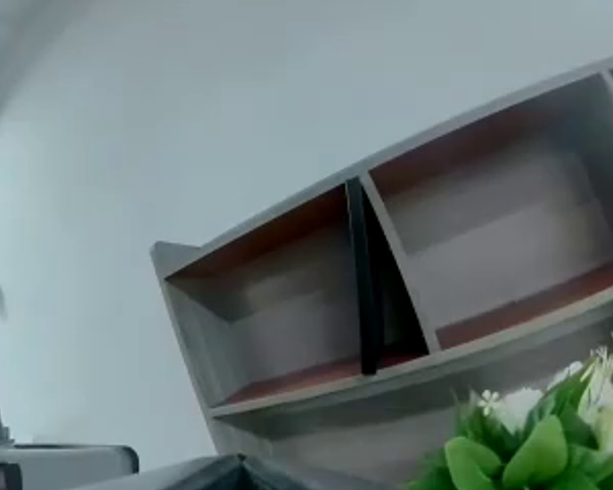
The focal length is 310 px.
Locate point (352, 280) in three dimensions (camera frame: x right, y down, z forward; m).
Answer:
(0.069, 0.052, 0.464)

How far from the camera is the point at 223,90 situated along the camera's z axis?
0.59 m

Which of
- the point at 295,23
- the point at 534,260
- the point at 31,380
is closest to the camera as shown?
the point at 534,260

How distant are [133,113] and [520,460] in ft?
2.87

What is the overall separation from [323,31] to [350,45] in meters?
0.06

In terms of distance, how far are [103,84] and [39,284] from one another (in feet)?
2.08

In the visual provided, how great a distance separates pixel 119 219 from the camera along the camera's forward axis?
0.65 m

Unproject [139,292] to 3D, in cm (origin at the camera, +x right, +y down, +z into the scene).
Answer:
(-36.3, 9.6, 60.8)

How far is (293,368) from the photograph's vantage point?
47.5 centimetres

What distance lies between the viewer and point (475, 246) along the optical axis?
41.8 cm

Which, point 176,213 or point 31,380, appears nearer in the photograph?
point 176,213

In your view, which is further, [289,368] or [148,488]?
[289,368]

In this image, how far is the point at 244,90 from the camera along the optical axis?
0.57 m

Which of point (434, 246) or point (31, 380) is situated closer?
point (434, 246)

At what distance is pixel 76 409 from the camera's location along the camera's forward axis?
2.139 ft

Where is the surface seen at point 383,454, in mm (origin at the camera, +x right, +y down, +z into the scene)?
(133, 320, 416)

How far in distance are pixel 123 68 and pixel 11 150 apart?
0.70m

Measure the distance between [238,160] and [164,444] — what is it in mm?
629

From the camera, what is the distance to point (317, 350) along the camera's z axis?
1.535 feet

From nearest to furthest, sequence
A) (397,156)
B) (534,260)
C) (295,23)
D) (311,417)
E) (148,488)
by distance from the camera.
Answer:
(148,488) → (397,156) → (534,260) → (311,417) → (295,23)

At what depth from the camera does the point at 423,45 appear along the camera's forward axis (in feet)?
1.57

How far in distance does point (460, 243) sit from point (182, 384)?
56.1 cm

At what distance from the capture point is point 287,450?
45.7 centimetres
